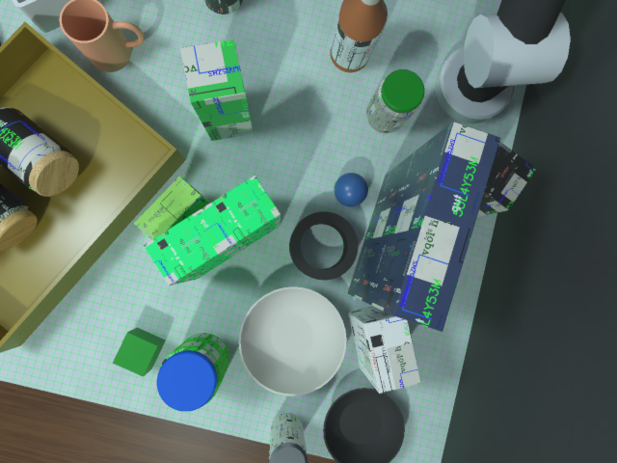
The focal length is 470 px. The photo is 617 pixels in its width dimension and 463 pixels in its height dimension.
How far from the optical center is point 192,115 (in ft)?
2.605

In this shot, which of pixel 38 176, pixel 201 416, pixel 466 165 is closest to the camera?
pixel 466 165

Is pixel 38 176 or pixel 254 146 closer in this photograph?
pixel 38 176

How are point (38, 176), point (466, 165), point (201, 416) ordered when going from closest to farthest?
1. point (466, 165)
2. point (38, 176)
3. point (201, 416)

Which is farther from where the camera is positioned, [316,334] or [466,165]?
[316,334]

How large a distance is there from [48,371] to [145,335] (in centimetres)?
17.1

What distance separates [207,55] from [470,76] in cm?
38.6

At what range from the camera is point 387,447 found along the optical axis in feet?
2.501

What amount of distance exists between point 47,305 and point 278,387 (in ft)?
1.242

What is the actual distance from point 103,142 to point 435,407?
0.712 m

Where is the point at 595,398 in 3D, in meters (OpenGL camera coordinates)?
(0.294, -0.171, -0.480)

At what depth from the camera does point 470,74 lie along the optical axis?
0.702 m

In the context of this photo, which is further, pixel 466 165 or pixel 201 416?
pixel 201 416

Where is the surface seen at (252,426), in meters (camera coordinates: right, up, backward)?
(-0.093, -0.321, -0.770)

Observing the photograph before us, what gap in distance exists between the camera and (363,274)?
2.306 ft

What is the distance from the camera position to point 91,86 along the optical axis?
78.3 cm

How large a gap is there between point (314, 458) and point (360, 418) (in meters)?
0.835

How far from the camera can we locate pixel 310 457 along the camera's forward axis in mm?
1499

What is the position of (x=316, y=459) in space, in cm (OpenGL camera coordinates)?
(2.6, -73.0, -149.9)

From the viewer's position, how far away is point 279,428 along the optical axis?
707mm

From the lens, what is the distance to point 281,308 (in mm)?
775

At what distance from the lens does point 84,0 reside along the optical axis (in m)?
0.691

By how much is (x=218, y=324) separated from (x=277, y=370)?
12.3 centimetres
